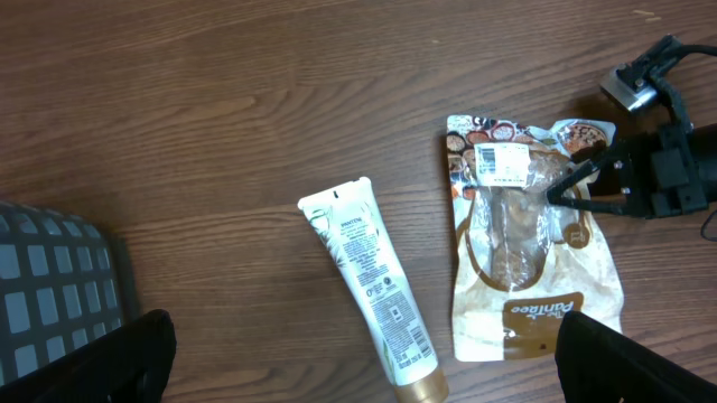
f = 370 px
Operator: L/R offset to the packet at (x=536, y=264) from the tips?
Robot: Right 163 mm
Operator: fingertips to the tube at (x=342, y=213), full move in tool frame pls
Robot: Left 18 mm / down 88 mm / forward 234 mm
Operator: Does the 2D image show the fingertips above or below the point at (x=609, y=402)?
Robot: Above
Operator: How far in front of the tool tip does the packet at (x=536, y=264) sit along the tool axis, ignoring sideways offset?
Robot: Approx. 206 mm
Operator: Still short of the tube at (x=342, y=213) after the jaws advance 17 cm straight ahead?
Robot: Yep
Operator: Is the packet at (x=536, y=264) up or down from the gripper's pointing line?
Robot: Down
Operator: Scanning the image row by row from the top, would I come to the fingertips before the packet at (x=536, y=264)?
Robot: Nope
